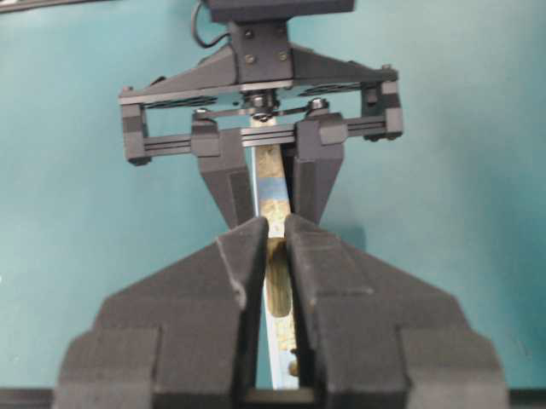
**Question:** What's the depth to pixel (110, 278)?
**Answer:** About 379mm

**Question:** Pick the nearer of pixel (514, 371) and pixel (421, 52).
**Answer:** Pixel (514, 371)

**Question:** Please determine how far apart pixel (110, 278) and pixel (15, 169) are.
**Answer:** About 161mm

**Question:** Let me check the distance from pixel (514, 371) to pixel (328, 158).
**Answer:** About 144mm

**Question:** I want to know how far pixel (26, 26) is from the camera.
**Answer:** About 589mm

